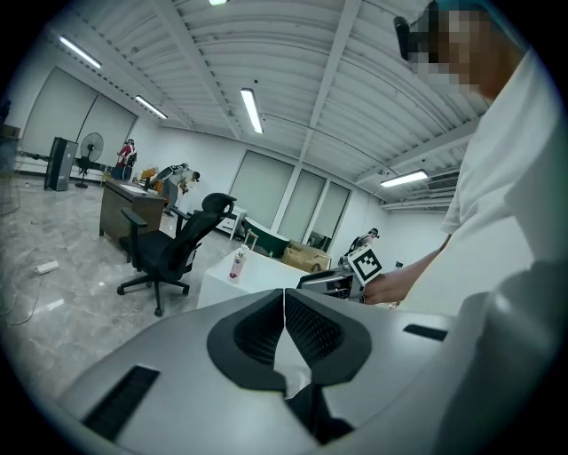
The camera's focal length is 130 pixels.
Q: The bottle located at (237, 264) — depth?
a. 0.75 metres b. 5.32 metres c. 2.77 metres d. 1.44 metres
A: a
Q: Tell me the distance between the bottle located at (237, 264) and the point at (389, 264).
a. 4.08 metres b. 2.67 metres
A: a
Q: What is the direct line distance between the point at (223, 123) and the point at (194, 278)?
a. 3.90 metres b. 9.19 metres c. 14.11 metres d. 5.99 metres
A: a
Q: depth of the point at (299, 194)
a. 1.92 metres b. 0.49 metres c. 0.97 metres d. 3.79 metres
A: d
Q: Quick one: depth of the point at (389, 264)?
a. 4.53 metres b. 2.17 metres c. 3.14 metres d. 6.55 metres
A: c
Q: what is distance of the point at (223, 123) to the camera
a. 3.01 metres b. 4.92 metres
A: a
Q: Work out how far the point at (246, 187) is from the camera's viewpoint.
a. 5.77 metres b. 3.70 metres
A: b
